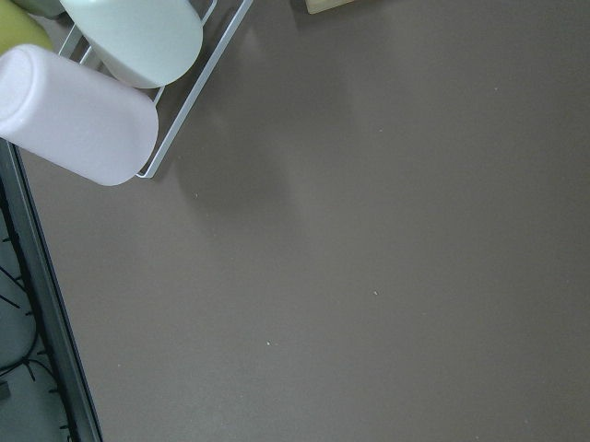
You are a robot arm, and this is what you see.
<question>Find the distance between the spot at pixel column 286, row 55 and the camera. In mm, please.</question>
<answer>I'd estimate 379 mm.</answer>
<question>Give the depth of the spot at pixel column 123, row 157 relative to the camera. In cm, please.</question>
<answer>I'd say 28.8 cm.</answer>
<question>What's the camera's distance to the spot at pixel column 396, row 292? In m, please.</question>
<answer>0.381 m, roughly.</answer>
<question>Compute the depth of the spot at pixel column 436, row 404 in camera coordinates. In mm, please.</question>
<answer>About 384 mm from the camera.</answer>
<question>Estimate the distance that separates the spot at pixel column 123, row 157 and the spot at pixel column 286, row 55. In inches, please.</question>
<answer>About 6.9 in apart.</answer>
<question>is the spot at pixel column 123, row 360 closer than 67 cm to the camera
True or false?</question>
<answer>true</answer>
